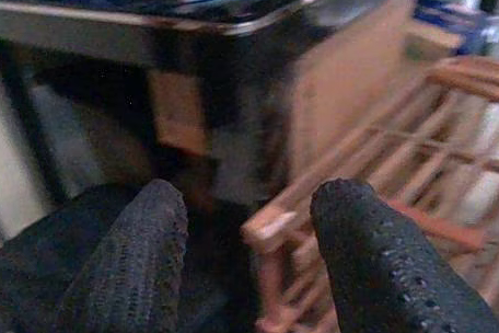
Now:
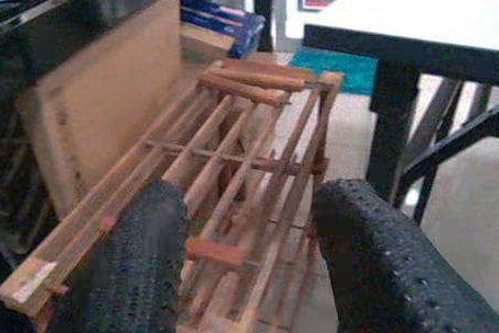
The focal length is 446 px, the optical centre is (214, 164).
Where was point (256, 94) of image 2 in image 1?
[495, 94]
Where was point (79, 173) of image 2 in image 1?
[309, 144]
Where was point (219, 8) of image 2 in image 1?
[446, 5]
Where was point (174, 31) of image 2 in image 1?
[402, 25]
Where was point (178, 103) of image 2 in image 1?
[405, 94]
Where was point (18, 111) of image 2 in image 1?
[286, 78]
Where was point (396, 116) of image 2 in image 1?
out of view
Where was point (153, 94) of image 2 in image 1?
[375, 84]
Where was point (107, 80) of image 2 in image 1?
[346, 64]
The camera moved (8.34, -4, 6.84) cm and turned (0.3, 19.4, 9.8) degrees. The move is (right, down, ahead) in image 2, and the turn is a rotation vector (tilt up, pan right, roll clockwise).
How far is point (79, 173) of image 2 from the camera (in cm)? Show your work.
In image 1: (309, 144)
Lens distortion: small
With the camera's turn undone = (309, 144) rotated by (-0.3, -19.4, -9.8) degrees = (152, 144)
Disparity in x = 152 - 79 = 73 px
Pixels from centre = 152 - 214 = -62 px
Depth = (focal length * move right - pixels from centre * move ahead) / disparity = (446 * 8.34 - (-62) * 6.84) / 73 = (3719.64 - (-424.08)) / 73 = 4143.72 / 73 = 56.8 cm
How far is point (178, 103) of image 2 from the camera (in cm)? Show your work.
In image 1: (405, 94)
Lens distortion: small
With the camera's turn undone = (405, 94) rotated by (-0.3, -19.4, -9.8) degrees = (231, 85)
Disparity in x = 231 - 178 = 53 px
Pixels from centre = 231 - 214 = 17 px
Depth = (focal length * move right - pixels from centre * move ahead) / disparity = (446 * 8.34 - 17 * 6.84) / 53 = (3719.64 - 116.28) / 53 = 3603.36 / 53 = 68.0 cm
